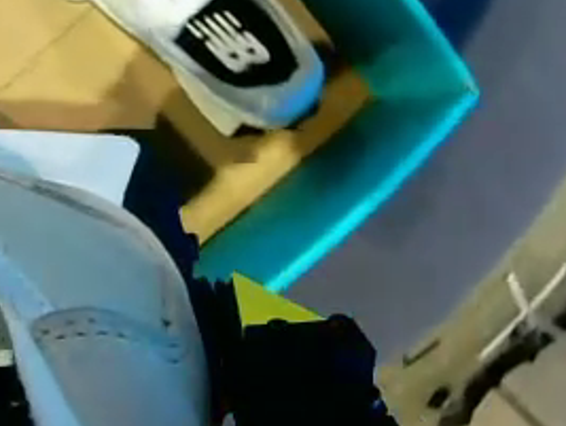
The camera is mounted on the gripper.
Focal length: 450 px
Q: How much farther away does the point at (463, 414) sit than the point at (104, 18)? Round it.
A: 123cm.
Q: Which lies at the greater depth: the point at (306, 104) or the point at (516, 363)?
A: The point at (516, 363).
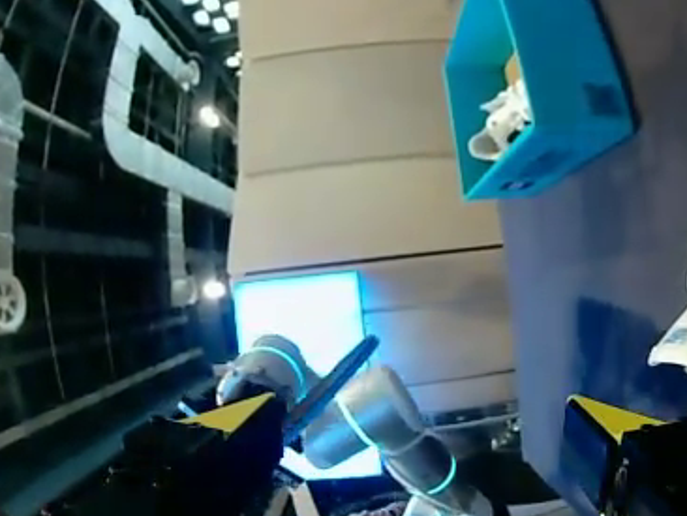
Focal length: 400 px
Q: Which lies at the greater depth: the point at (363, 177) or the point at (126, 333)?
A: The point at (126, 333).
